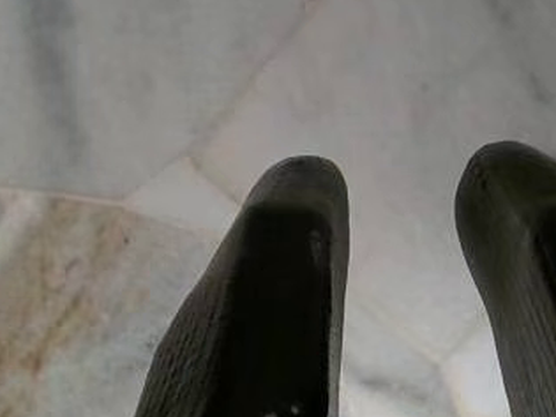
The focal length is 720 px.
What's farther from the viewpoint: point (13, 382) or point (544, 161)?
Point (13, 382)
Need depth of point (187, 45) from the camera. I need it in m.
About 0.744 m
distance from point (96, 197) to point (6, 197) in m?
About 0.104 m
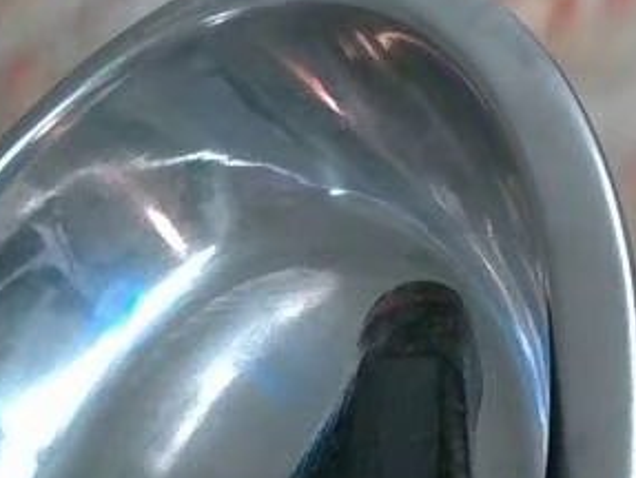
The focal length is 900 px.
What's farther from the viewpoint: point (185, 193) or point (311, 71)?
Point (185, 193)
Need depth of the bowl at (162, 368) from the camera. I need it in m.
About 0.181 m
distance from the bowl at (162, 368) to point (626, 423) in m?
About 0.127 m
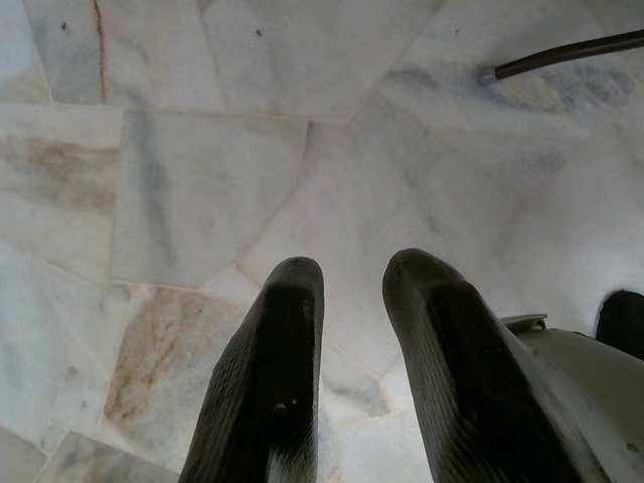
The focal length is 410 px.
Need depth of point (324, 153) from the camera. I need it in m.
About 0.722 m
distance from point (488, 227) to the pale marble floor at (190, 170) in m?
About 0.541 m
